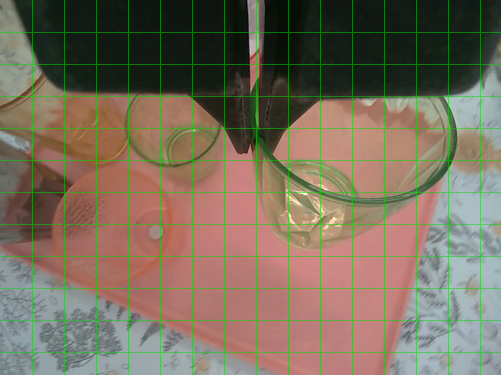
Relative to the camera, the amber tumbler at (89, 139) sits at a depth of 255 mm.
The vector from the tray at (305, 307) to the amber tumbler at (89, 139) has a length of 234 mm.
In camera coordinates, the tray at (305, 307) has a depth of 279 mm.
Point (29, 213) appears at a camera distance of 223 mm.
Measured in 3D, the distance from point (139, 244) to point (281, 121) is 236 mm.
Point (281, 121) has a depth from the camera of 99 mm.
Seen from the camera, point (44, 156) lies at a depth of 315 mm.
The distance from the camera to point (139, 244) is 293 mm.
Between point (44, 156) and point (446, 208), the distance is 399 mm.
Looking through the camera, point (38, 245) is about 294 mm away.
